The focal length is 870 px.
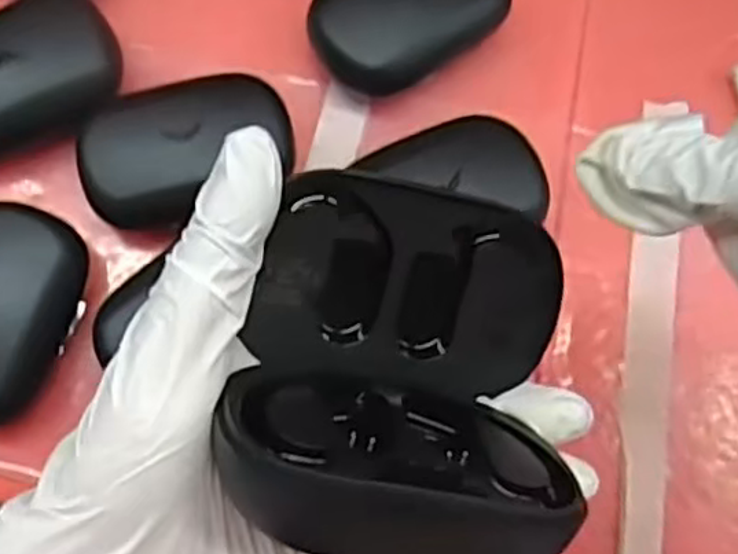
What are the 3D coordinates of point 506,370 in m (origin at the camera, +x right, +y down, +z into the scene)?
(0.037, 0.025, 0.246)

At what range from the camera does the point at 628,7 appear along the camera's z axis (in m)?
0.402

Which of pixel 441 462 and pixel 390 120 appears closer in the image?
pixel 441 462

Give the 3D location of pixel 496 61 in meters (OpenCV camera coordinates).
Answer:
(0.056, -0.096, 0.390)

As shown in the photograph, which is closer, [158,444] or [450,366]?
[158,444]

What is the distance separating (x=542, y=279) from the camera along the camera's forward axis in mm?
244

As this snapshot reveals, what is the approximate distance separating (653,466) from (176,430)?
233mm

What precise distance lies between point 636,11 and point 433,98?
102 mm

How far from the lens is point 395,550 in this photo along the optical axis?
0.196 meters

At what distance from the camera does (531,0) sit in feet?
1.319

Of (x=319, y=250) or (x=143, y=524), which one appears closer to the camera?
(x=143, y=524)

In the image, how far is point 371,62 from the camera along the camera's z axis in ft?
1.160

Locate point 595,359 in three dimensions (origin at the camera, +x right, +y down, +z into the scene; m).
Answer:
(0.090, 0.033, 0.365)

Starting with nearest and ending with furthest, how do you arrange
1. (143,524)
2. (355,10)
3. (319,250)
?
(143,524) < (319,250) < (355,10)

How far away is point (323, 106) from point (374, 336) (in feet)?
0.542

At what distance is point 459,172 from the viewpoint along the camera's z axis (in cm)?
33.9

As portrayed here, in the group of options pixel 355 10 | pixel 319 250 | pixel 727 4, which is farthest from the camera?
pixel 727 4

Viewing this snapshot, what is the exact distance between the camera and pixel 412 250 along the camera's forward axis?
238mm

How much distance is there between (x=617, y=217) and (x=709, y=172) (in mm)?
25

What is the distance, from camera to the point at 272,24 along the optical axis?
0.383 metres

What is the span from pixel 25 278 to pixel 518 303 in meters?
0.185

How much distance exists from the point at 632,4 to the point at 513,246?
21.3 centimetres

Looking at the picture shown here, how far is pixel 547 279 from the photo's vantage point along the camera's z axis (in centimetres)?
24.4
